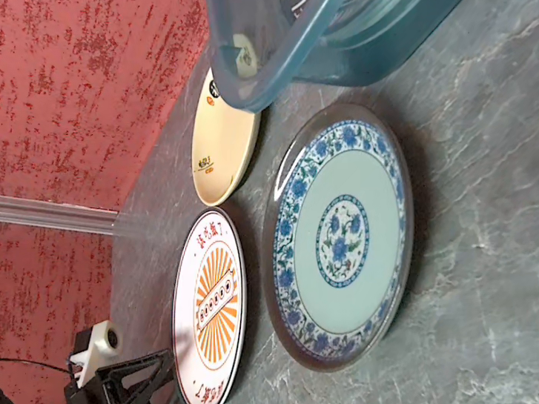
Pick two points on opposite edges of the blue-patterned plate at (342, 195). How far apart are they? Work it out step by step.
Physical size ≈ 14.6 cm
Edge pixels: (320, 368), (358, 106)
Apparent size = √((358 - 320)² + (368 - 106)²) = 265 px
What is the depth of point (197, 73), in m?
0.617
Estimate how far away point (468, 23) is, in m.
0.243
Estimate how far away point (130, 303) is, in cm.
80.0
